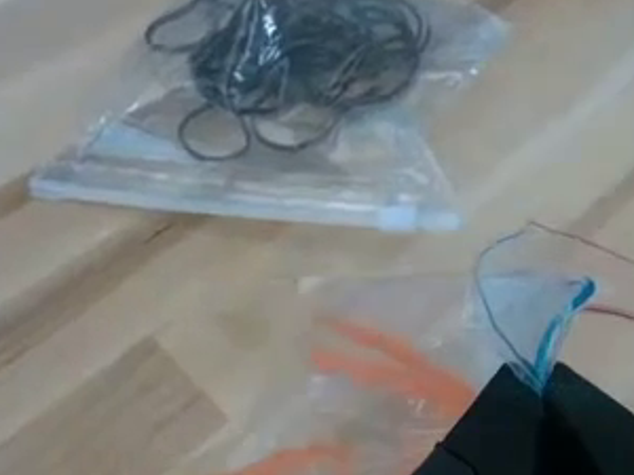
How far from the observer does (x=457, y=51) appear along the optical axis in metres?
0.328

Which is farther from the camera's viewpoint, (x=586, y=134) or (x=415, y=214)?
(x=586, y=134)

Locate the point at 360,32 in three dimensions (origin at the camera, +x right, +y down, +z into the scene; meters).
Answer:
(0.021, -0.095, 0.325)

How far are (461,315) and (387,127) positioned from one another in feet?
0.297

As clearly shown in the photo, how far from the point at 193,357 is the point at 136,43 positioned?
0.155m

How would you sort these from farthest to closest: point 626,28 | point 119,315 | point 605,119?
point 626,28, point 605,119, point 119,315

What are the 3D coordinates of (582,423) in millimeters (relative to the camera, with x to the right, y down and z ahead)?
(31, 22, 75)

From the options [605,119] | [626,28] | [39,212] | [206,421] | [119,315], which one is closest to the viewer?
[206,421]

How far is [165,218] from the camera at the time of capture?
0.285 meters

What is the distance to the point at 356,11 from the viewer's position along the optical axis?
1.088 feet

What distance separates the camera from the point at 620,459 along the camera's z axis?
6.5 centimetres

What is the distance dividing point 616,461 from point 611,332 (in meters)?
0.210

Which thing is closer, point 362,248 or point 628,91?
point 362,248

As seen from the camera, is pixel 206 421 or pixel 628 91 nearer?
pixel 206 421

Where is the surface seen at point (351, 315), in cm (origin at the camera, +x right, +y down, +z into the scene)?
(1.4, 3.0, 26.3)

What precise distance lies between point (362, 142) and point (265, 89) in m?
0.050

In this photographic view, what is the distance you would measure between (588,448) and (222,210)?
0.748 feet

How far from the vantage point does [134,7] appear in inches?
13.65

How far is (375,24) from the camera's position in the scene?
327mm

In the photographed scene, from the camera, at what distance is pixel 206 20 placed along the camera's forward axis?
1.092 feet

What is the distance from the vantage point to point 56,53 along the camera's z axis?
33.1 centimetres

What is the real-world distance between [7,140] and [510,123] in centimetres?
21.2

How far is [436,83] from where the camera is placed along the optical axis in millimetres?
320
